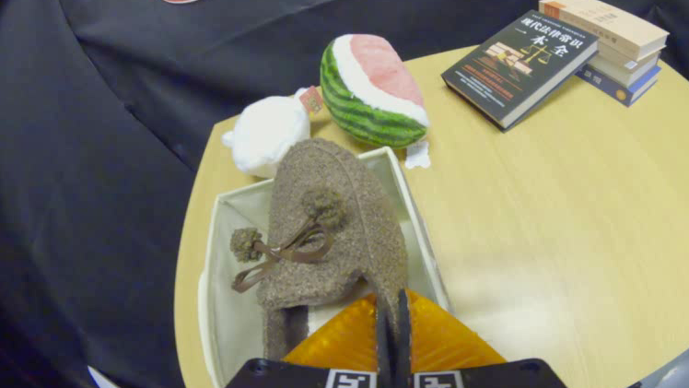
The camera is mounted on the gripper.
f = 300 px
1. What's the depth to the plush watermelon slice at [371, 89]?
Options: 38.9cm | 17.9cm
38.9cm
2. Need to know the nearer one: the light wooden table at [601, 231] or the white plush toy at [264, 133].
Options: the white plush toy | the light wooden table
the light wooden table
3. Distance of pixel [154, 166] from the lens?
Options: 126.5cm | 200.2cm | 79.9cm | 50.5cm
79.9cm
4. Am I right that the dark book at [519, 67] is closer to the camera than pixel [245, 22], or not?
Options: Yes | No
Yes
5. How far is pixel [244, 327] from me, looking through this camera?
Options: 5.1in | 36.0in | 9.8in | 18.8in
9.8in
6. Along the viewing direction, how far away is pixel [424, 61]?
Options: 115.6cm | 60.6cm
60.6cm
